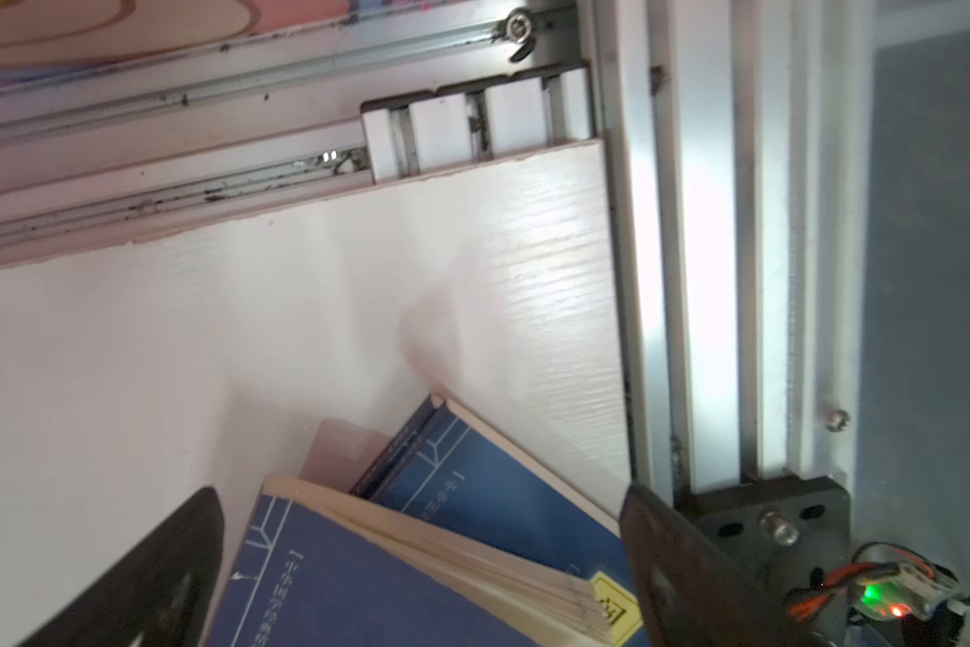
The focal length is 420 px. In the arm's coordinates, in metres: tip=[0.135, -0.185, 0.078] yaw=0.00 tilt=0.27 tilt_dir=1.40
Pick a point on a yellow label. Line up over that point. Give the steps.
Yellow label: at (623, 614)
Going straight down, the gripper lands at: (419, 366)
Gap right in the image ≈ 0.083 m
Gap up in the image ≈ -0.092 m
Image right, in the arm's axes = (cos(yaw), sin(yaw)) = (cos(0.00), sin(0.00)) = (1.000, 0.000)
Image up, in the arm's axes = (-sin(yaw), cos(yaw)) = (0.000, 1.000)
Move = gap right × image right + gap up × image up = 0.083 × (1.000, 0.000) + (-0.092) × (0.000, 1.000) = (0.083, -0.092) m
Goal = tip + move = (0.135, -0.185) + (0.083, -0.092) = (0.218, -0.277) m
Distance to move = √(0.083² + (-0.092)²) = 0.124 m
Already lined up (within 0.02 m)? 0.124 ≥ 0.02, so no
